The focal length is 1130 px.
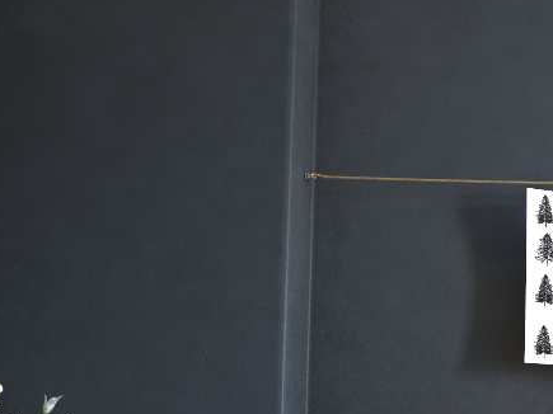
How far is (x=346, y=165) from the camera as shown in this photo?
3.84 meters

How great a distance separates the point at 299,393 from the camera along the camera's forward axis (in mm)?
3605

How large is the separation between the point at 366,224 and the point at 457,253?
32cm

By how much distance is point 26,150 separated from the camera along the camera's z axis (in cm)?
380

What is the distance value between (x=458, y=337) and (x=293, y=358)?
0.54 meters

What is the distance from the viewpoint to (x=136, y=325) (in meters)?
3.57

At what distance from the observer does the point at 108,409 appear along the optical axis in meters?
3.53

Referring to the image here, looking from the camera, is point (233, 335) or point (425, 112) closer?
point (233, 335)

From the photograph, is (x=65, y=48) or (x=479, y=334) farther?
(x=65, y=48)

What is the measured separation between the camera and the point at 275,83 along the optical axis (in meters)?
3.64

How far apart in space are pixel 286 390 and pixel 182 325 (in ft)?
1.26

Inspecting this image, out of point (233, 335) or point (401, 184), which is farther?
point (401, 184)

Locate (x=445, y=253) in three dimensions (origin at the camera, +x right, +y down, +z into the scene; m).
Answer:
(0.56, 0.15, 3.69)

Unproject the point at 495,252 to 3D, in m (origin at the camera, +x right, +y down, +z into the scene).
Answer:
(0.72, 0.15, 3.64)

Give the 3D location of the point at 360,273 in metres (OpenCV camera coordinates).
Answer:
(0.28, 0.22, 3.74)

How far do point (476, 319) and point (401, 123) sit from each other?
28.3 inches

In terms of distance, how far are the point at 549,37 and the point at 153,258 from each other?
1.51 meters

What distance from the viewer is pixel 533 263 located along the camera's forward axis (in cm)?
351

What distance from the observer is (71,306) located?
11.9ft

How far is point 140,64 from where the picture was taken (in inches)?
148

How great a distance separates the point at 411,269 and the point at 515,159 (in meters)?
0.51
